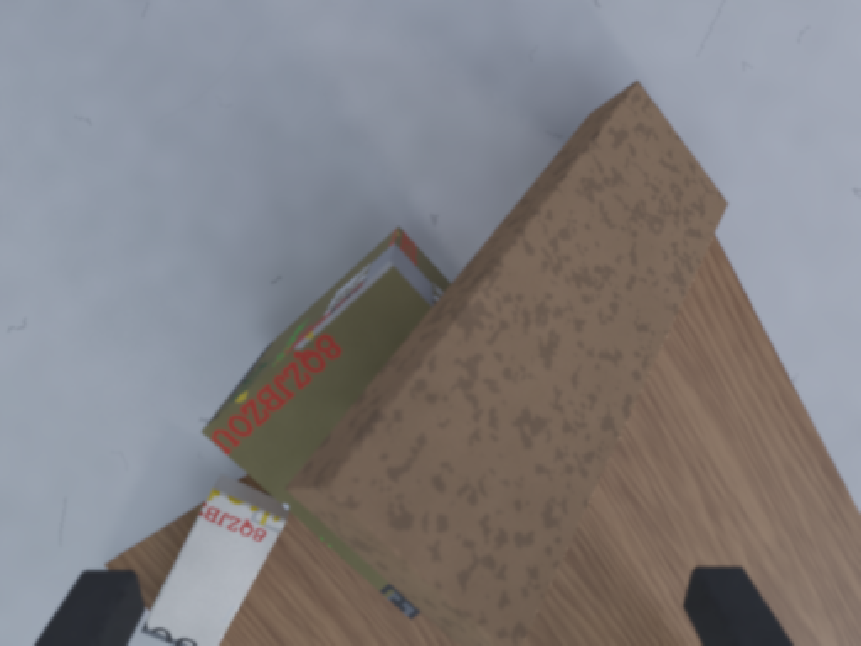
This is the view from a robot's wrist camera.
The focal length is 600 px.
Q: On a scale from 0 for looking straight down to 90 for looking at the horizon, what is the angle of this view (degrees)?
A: 16
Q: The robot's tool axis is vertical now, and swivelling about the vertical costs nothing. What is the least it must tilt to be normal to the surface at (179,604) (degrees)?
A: 0
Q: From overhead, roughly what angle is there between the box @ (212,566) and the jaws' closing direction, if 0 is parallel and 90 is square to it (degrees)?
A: 62
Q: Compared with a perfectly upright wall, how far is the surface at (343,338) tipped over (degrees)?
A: 90
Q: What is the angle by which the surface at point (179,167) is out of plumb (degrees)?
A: 90
